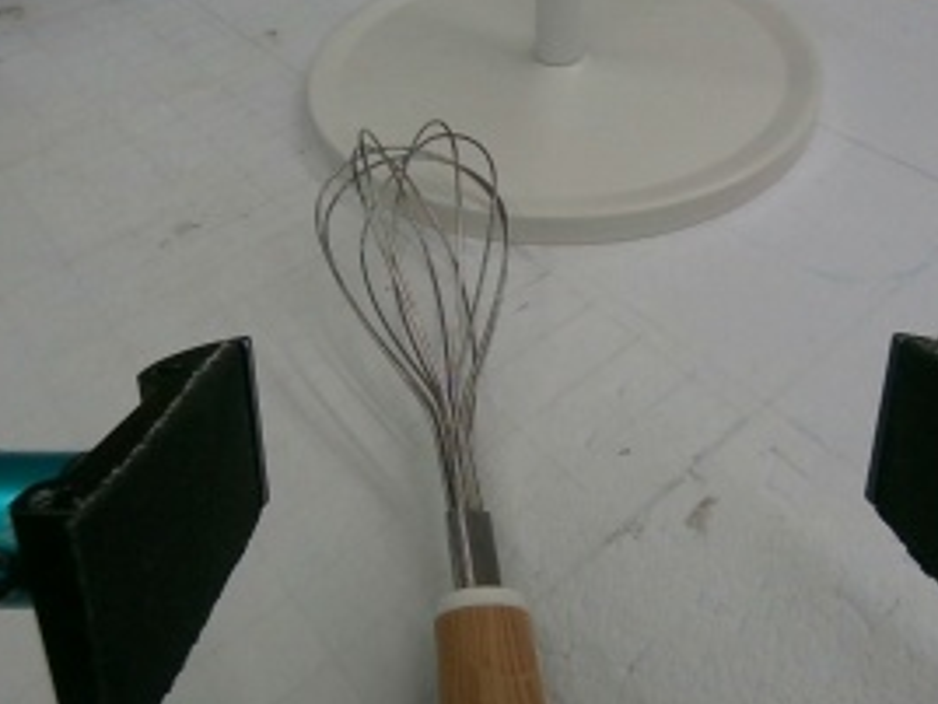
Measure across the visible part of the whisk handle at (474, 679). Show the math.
True size ≈ 1.9 cm
Opposite edges: (438, 682), (536, 675)
Size in pixels = √((536 - 438)² + (682 - 675)²) = 98 px
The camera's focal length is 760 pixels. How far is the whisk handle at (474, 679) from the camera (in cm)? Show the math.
Distance = focal length × true size / size in pixels = 760 × 1.9 / 98 = 14.7 cm
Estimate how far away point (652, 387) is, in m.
0.21
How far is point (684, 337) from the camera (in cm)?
21.7
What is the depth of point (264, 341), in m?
0.23
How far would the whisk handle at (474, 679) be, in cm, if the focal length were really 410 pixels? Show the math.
Distance = focal length × true size / size in pixels = 410 × 1.9 / 98 = 7.9 cm
